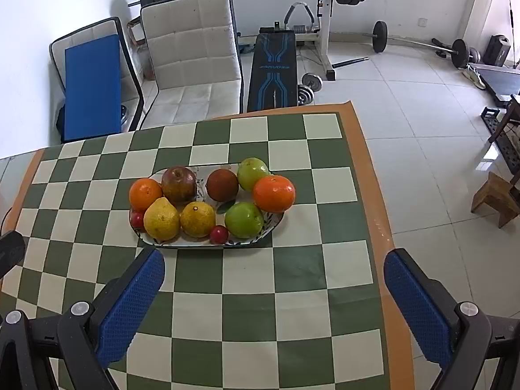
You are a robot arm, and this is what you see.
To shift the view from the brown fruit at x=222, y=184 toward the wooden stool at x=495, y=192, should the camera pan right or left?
Right

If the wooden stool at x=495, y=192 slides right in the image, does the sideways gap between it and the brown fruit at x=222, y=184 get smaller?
No

